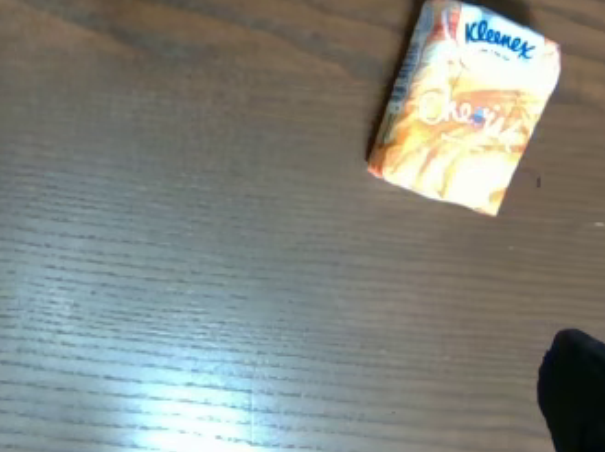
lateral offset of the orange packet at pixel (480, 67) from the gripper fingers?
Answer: 8.6cm to the right
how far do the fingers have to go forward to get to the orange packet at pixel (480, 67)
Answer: about 14.7cm
